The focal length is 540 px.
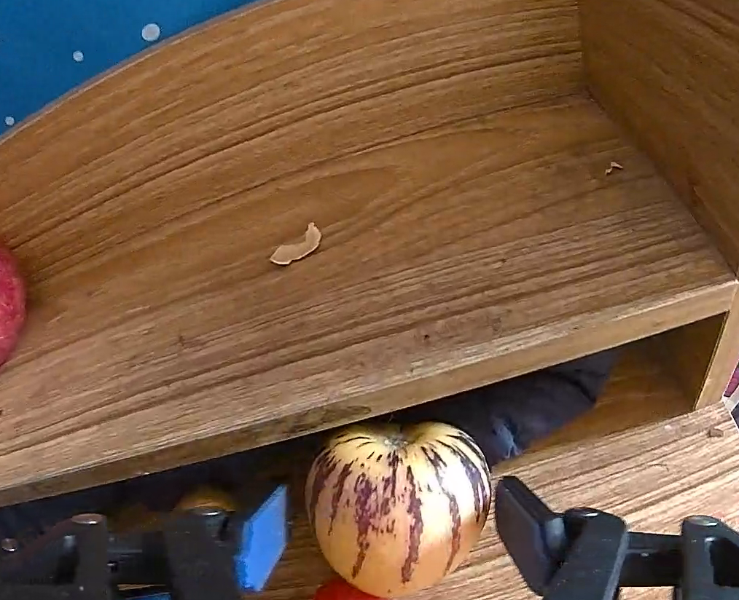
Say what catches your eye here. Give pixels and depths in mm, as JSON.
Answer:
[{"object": "striped melon", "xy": [400, 507], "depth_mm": 129}]

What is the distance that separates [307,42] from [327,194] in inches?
2.12

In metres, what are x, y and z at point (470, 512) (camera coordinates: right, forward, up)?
(0.026, 0.133, -0.055)

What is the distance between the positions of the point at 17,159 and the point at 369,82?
138mm

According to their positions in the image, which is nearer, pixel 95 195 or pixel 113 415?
pixel 113 415

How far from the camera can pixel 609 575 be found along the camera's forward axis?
6.7cm

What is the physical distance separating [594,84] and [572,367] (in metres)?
0.103

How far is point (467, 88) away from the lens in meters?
0.184

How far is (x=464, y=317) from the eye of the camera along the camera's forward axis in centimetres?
13.7

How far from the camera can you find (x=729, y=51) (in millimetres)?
92

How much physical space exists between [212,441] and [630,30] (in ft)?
0.555

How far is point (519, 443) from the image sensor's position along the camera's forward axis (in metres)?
0.162

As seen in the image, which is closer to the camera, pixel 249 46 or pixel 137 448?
pixel 137 448

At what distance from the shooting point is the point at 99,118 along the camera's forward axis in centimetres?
17.3

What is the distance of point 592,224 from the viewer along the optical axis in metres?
0.144

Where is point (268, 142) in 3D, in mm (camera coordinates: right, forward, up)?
(-37, 191, 58)

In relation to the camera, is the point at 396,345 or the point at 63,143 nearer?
the point at 396,345

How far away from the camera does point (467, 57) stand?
176mm
